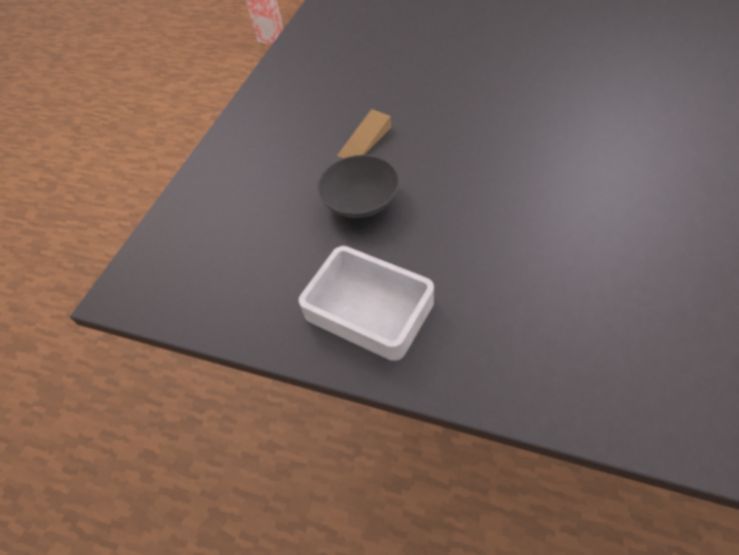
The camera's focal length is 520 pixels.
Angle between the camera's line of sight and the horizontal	54 degrees
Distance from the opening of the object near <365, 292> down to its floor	3.4 cm
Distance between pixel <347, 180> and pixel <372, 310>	29.2 cm
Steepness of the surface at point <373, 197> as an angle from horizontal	1 degree
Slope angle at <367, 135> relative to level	13 degrees
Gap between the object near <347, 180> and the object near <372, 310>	7.2 cm
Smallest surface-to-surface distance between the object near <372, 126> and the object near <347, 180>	3.9 cm
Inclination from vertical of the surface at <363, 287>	90 degrees
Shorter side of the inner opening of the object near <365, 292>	10.9 cm
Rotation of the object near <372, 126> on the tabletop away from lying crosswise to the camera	54 degrees
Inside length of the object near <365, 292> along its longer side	15.7 cm
